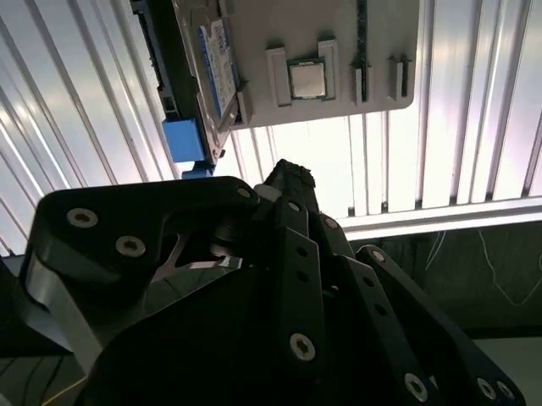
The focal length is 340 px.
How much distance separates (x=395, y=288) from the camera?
0.345 ft

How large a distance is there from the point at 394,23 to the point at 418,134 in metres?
0.118

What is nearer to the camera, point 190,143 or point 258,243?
point 258,243

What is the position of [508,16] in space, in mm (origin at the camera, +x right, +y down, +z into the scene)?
(213, -165, 296)

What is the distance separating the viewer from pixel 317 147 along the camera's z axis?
372 mm

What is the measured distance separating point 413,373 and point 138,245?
0.064 m

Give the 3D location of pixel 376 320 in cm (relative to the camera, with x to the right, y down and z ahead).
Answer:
(2.5, 2.8, 7.8)

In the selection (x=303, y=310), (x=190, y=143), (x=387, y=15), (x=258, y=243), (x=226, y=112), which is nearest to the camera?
(x=303, y=310)

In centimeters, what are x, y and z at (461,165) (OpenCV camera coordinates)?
(21.5, -4.1, 37.4)

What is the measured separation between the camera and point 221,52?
0.263m

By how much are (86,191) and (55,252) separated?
0.018m

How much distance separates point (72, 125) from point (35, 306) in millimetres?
356

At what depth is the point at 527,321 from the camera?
5.291 ft

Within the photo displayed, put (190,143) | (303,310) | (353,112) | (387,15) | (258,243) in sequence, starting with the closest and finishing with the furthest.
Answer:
(303,310) → (258,243) → (190,143) → (387,15) → (353,112)

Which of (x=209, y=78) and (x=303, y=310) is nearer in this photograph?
(x=303, y=310)

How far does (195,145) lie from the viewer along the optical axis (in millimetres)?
204

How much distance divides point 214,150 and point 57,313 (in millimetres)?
158

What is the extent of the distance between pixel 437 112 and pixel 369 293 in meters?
0.317

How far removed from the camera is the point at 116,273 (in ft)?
0.217

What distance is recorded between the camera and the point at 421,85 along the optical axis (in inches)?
13.04

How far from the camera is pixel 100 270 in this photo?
0.216 feet

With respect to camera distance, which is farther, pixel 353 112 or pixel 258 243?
pixel 353 112

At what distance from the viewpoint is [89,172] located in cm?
40.4
